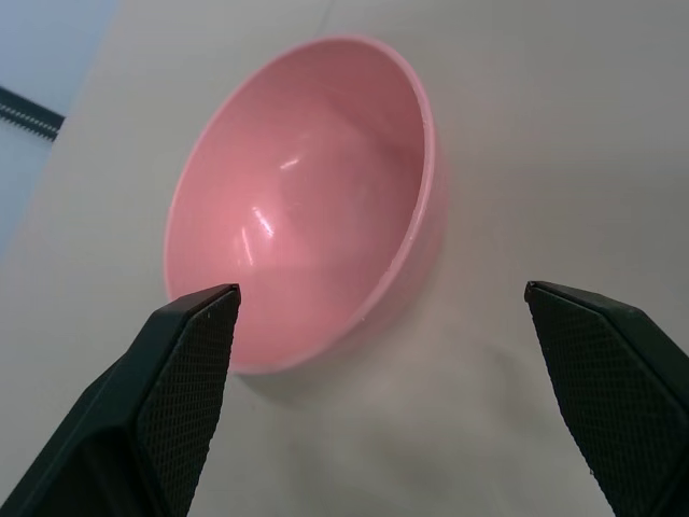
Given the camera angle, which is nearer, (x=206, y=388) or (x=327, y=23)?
(x=206, y=388)

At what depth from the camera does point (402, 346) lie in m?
0.175

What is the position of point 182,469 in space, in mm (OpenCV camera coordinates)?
(-26, 34, 68)

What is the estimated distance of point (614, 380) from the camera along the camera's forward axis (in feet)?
0.230

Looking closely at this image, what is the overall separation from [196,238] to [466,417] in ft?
0.502

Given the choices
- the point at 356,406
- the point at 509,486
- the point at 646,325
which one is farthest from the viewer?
the point at 356,406

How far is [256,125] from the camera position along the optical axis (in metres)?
0.221

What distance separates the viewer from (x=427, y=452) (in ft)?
0.513

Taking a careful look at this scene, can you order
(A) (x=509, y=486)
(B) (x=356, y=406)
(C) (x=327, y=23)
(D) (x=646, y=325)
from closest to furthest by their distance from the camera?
1. (D) (x=646, y=325)
2. (A) (x=509, y=486)
3. (B) (x=356, y=406)
4. (C) (x=327, y=23)

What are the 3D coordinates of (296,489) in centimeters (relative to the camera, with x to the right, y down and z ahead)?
(-2.1, 10.0, 18.3)

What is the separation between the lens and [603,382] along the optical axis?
0.073 metres

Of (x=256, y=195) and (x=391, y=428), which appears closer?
(x=391, y=428)

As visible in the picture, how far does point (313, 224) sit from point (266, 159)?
1.84 inches

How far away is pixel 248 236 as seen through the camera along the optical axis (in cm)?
22.7

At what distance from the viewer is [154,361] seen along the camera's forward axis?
6.4 centimetres

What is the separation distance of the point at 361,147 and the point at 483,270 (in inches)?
3.38

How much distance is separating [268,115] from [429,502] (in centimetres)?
18.8

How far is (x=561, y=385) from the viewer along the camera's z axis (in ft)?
0.287

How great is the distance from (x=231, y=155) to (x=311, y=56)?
0.069 metres

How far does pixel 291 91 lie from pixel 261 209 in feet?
0.206

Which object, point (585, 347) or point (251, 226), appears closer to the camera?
point (585, 347)

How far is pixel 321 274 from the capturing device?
20.6 cm

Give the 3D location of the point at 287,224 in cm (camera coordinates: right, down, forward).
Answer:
(-3.0, -1.9, 22.3)
